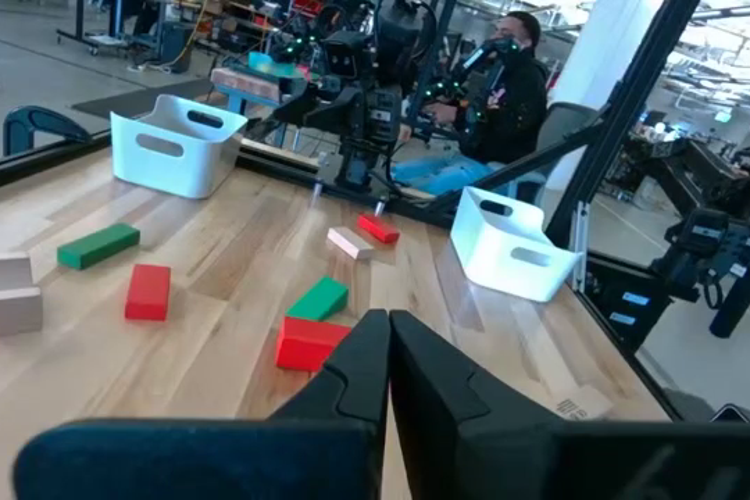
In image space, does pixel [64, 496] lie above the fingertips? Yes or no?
No.
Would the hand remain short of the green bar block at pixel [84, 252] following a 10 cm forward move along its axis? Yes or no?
Yes
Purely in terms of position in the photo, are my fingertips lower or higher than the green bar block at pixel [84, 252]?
The fingertips are lower in the photo.
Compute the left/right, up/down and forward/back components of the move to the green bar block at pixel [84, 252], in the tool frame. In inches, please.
In the gripper frame, the offset from the fingertips to the green bar block at pixel [84, 252] is 9.8 in left, 3.0 in down and 10.7 in forward.
